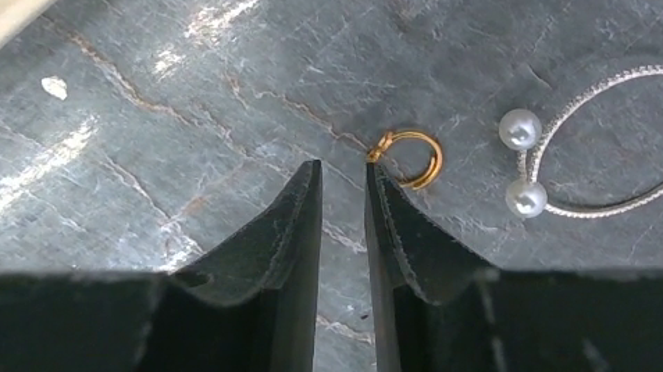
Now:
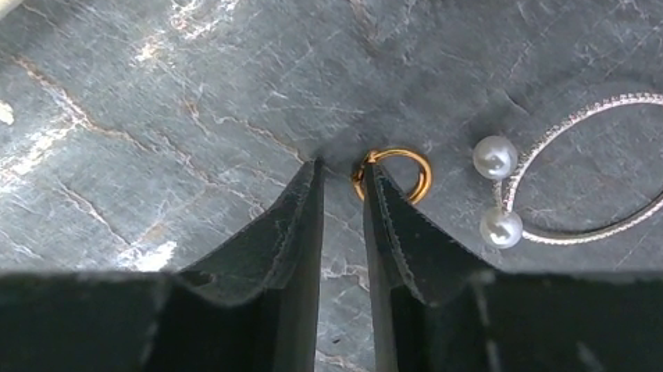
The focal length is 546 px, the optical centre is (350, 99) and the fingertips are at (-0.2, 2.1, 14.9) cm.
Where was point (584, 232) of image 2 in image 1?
[605, 206]
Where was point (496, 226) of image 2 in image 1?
[521, 197]
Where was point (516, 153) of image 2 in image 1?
[540, 125]
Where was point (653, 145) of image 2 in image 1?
out of view
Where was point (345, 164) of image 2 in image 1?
[375, 138]
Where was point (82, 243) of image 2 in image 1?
[125, 217]
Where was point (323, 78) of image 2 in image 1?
[357, 53]
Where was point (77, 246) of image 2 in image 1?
[120, 219]
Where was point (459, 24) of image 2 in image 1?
[486, 0]
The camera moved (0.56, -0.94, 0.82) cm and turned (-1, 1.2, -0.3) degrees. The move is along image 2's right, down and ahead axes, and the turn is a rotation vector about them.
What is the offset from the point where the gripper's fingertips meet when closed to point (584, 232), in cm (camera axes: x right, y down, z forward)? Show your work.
Same point in image 1: (605, 206)
Lens distortion: small
With the camera's turn undone = (605, 206) rotated by (1, -1.2, 0.3) degrees = (590, 196)
Shift in y = 196 − 232 = -36 px
Pixels from centre = 196 − 99 = 97 px
Depth = (focal length × move down − pixels from centre × move ahead) / shift = (546 × (-0.94) − 97 × 0.82) / (-36) = (-513.24 − 79.54) / (-36) = -592.78 / (-36) = 16.5 cm
Right of the camera = (x − centre x) × depth / focal length = (584 − 350) × 16.5 / 546 = 7.1 cm
Down from the camera = (y − centre y) × depth / focal length = (232 − 99) × 16.5 / 546 = 4.0 cm
From the fingertips = (right, down, depth) − fingertips = (7.1, 4.0, 16.5) − (-0.2, 2.1, 14.9) = (7.3, 1.9, 1.6) cm
Between the fingers? no
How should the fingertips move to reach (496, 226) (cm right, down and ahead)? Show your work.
Same point in image 1: (521, 197)
Lens distortion: small
With the camera's turn undone = (521, 197) rotated by (1, -1.2, 0.3) degrees = (508, 187)
Shift in y = 187 − 226 = -39 px
Pixels from centre = 187 − 99 = 88 px
Depth = (focal length × move down − pixels from centre × move ahead) / shift = (546 × (-0.94) − 88 × 0.82) / (-39) = (-513.24 − 72.16) / (-39) = -585.4 / (-39) = 15.0 cm
Right of the camera = (x − centre x) × depth / focal length = (496 − 350) × 15.0 / 546 = 4.0 cm
Down from the camera = (y − centre y) × depth / focal length = (226 − 99) × 15.0 / 546 = 3.5 cm
From the fingertips = (right, down, depth) − fingertips = (4.0, 3.5, 15.0) − (-0.2, 2.1, 14.9) = (4.2, 1.4, 0.1) cm
Between the fingers? maybe
